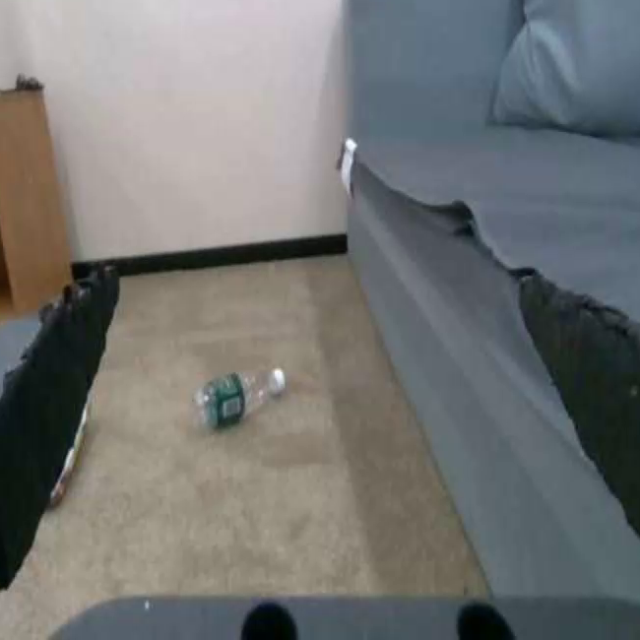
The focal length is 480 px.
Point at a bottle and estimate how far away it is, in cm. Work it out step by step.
Position in the image: (230, 397)
Edge pixels: (200, 411), (285, 379)
Size in the image = √((285 − 200)² + (411 − 379)²) = 91 px
Real size ≈ 16.9 cm
Depth = focal length × real size ÷ size in the image = 480 × 16.9 ÷ 91 = 89.1 cm
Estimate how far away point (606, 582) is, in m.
0.30
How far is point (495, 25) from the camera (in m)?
1.20
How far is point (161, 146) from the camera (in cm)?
140.0
